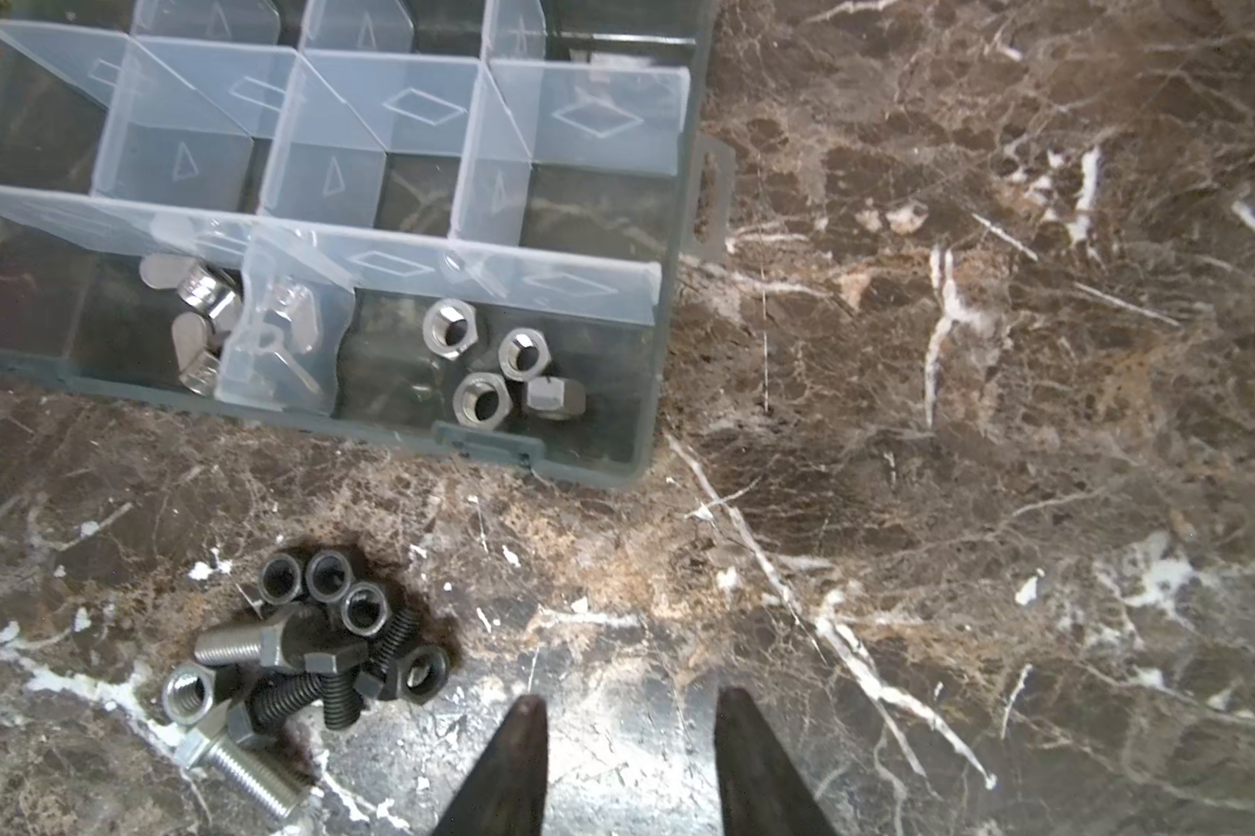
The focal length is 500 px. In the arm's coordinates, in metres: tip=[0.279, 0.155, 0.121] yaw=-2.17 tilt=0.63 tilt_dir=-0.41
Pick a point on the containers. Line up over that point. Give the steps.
Containers: pixel (386, 107)
Where the gripper would land: (665, 610)
Error right in the picture ≈ -0.111 m
Error up in the picture ≈ 0.192 m
Picture right, in the arm's axes = (cos(yaw), sin(yaw)) = (cos(-2.17), sin(-2.17)) = (-0.564, -0.826)
Picture up, in the arm's axes = (-sin(yaw), cos(yaw)) = (0.826, -0.564)
Move = error right × picture right + error up × picture up = -0.111 × (-0.564, -0.826) + 0.192 × (0.826, -0.564) = (0.221, -0.017) m
Goal = tip + move = (0.279, 0.155) + (0.221, -0.017) = (0.500, 0.138) m
Distance to move = √(0.221² + (-0.017)²) = 0.222 m
Lined up to begin with (within 0.02 m)? 0.222 ≥ 0.02, so no
